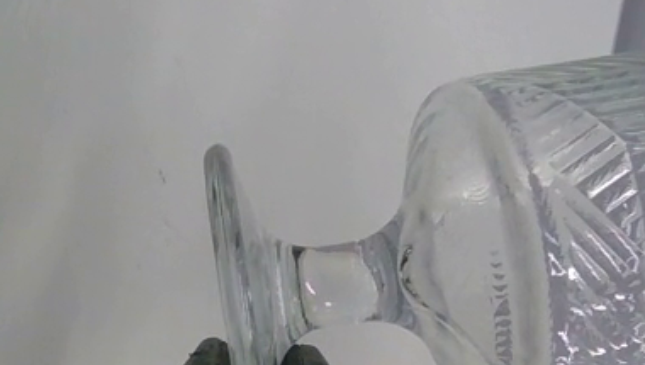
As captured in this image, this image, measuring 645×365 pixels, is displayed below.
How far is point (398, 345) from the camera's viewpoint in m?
0.445

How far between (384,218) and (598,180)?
0.308 m

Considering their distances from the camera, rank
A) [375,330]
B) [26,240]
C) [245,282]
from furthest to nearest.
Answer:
[375,330], [26,240], [245,282]

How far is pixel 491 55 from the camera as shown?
0.518 meters

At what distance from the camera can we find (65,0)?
0.803 feet

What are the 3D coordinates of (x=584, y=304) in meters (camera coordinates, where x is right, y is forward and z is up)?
(0.039, 0.110, -0.018)

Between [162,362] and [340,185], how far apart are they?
139 millimetres

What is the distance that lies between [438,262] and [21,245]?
0.533ft

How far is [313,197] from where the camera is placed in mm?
363

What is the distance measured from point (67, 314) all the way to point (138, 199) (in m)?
0.051

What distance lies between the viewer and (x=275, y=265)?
5.37 inches

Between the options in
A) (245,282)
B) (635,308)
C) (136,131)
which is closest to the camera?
(635,308)

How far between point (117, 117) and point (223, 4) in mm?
71

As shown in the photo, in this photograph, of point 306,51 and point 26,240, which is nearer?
point 26,240

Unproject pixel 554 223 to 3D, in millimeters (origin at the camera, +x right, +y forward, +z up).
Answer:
(34, 110, -6)

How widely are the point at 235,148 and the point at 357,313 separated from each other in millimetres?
191

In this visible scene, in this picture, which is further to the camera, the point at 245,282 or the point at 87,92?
the point at 87,92

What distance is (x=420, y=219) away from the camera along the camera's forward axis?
0.127 meters

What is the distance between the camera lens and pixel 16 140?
23.2 centimetres

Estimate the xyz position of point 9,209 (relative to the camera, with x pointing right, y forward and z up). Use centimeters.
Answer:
(-10.2, 23.1, -0.9)

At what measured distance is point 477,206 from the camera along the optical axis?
0.381 ft

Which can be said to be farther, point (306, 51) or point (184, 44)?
point (306, 51)

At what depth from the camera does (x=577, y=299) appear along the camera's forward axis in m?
0.110
